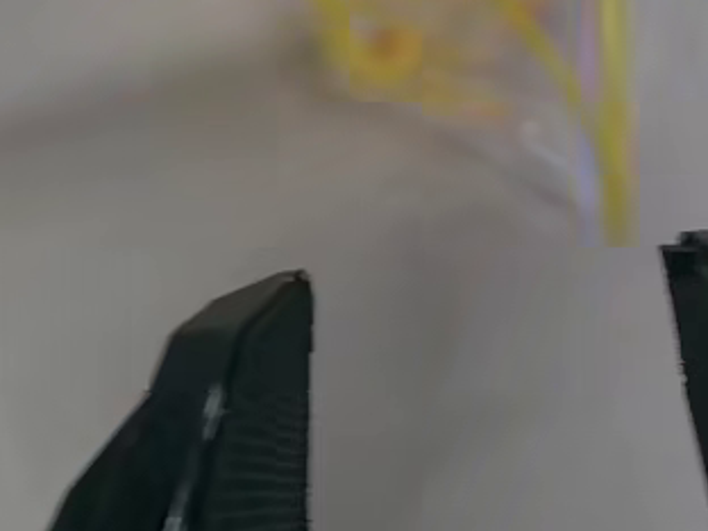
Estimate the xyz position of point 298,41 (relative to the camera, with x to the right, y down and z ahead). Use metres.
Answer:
(-0.012, -0.048, 0.190)

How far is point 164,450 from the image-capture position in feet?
0.23

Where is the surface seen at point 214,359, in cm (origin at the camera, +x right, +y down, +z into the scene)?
(-1.1, 0.8, 7.6)

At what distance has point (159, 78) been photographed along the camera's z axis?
17.9 cm

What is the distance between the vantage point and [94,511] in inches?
2.61

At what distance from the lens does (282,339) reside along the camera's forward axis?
0.09 m

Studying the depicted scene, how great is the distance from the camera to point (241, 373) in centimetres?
7.6

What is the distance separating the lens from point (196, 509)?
0.215 feet

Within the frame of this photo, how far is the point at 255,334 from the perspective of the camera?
0.08m

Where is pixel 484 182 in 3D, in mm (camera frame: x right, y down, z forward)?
(28, -18, 189)

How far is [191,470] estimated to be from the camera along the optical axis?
6.7 cm

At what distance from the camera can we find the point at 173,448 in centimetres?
6.9
